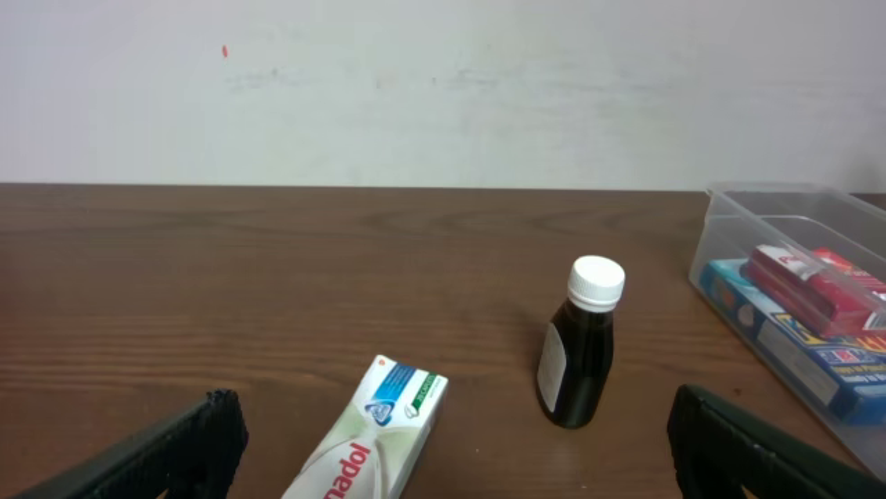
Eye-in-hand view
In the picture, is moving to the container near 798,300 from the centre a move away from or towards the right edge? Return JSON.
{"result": "towards"}
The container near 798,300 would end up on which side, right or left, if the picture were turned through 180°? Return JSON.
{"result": "left"}
